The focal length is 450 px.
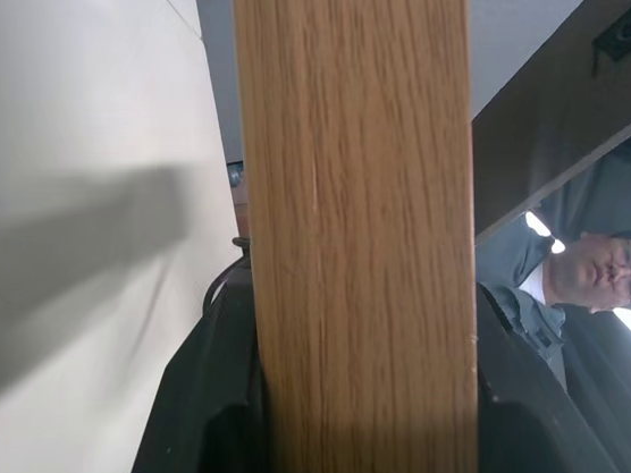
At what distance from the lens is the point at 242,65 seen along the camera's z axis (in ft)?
0.19

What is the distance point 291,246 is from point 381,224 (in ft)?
0.04

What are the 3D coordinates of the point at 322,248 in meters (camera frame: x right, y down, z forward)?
(0.001, 0.002, 0.056)

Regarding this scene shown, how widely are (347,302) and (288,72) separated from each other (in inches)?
1.17

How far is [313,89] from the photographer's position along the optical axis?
0.06m

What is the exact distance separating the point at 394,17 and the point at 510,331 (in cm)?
5.0

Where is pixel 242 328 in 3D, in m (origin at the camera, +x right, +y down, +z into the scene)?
(-0.011, 0.014, 0.067)

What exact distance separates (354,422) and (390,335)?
13 millimetres

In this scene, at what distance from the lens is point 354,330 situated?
5.6cm

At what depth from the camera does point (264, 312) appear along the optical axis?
5.8cm

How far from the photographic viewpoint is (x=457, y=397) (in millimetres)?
57

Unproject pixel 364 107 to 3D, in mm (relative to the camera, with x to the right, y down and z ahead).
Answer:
(6, -16, 55)

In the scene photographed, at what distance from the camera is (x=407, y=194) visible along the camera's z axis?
2.17 inches

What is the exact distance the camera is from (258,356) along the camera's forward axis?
0.205 ft

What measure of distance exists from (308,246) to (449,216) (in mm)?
18

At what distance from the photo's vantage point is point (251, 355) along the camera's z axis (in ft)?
0.20

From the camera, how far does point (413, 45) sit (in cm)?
5.5

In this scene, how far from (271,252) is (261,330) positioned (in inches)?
0.41
